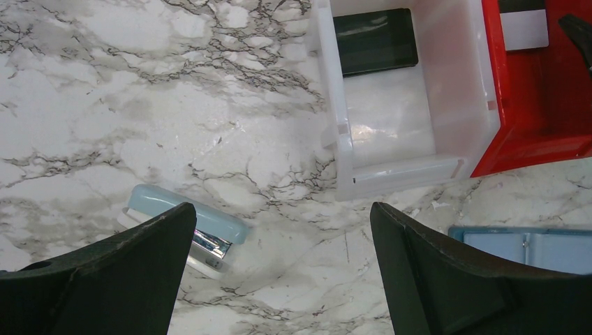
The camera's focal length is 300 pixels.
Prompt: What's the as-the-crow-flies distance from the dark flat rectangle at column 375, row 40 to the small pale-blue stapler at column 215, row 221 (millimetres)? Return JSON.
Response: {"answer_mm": 220}

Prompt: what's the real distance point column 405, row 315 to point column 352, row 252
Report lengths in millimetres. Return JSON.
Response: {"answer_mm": 187}

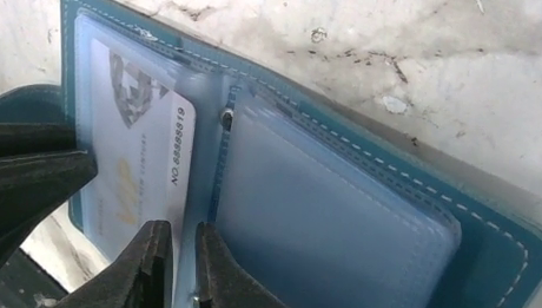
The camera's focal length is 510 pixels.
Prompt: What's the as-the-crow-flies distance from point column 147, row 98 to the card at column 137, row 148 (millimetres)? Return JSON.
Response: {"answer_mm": 20}

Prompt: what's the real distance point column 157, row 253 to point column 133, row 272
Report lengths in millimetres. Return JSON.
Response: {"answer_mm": 16}

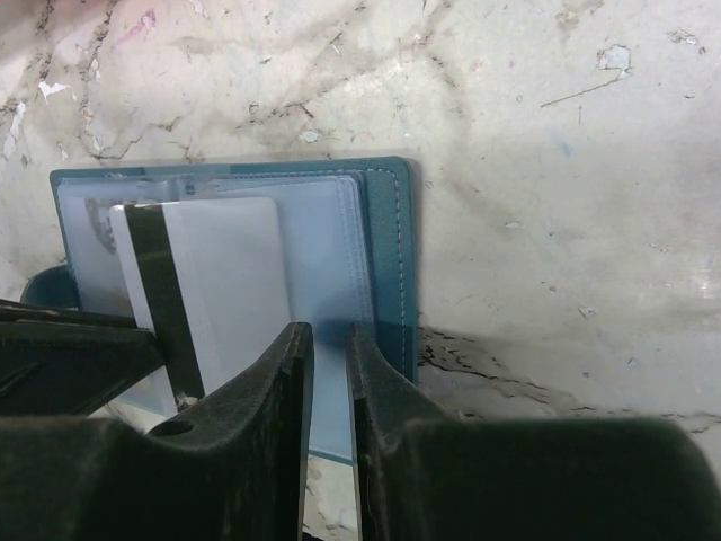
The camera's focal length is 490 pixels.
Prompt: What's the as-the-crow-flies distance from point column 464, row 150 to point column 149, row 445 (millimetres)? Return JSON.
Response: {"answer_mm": 111}

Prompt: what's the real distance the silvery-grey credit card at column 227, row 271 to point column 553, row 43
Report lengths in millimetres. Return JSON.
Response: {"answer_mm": 112}

